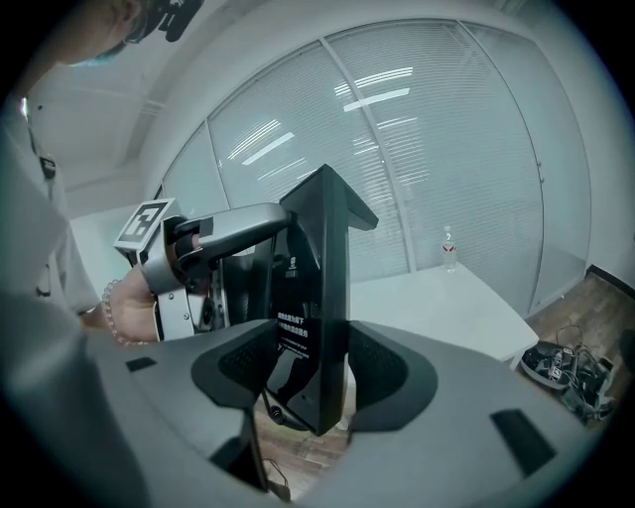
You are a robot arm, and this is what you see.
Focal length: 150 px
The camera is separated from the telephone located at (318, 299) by 0.098 m.
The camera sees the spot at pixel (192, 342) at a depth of 0.055 m.
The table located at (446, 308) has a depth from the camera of 0.458 m.
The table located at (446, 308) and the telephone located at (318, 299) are 0.647 m apart.
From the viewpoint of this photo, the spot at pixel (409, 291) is 0.648 m away.
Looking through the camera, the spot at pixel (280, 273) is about 0.121 m away.
